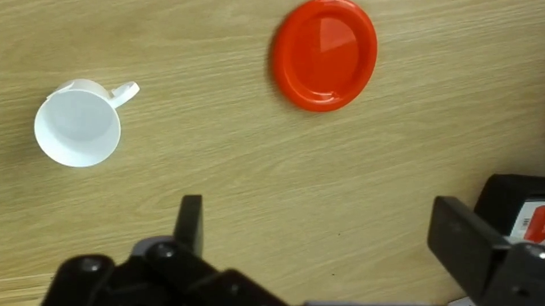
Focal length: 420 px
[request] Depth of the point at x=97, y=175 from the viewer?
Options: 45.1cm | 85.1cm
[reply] 45.1cm
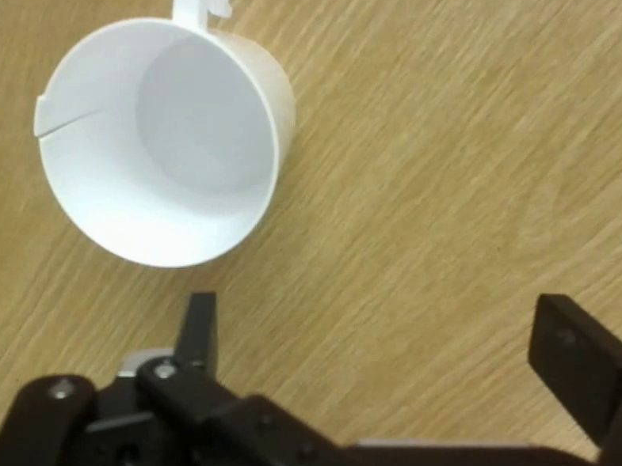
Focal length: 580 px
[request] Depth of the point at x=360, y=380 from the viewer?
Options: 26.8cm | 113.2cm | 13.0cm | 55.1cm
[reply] 26.8cm
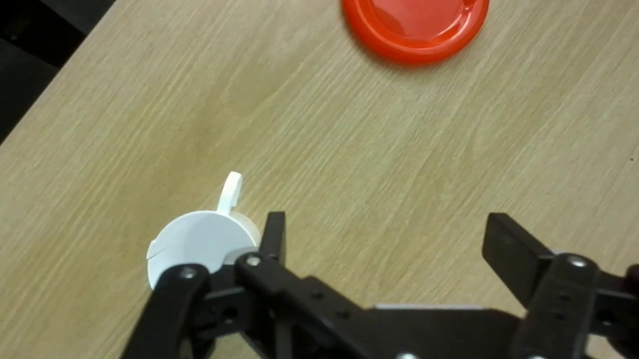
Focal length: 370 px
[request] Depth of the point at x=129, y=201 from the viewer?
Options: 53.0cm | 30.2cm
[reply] 30.2cm
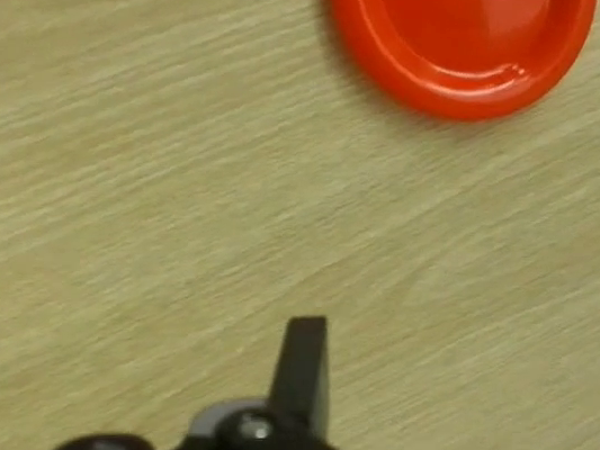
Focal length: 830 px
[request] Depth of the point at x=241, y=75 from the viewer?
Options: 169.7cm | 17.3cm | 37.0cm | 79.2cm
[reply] 37.0cm
